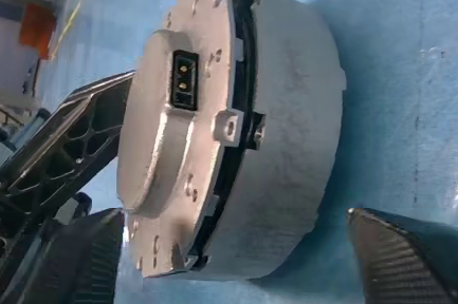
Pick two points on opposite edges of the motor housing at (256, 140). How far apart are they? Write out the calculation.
Actual span ≈ 6.8 cm
Opposite edges: (124, 110), (335, 158)
Span in the image = √((335 - 124)² + (158 - 110)²) = 216 px
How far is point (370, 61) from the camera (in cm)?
12.5
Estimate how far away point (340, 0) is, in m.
0.141
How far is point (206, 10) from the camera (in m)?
0.119
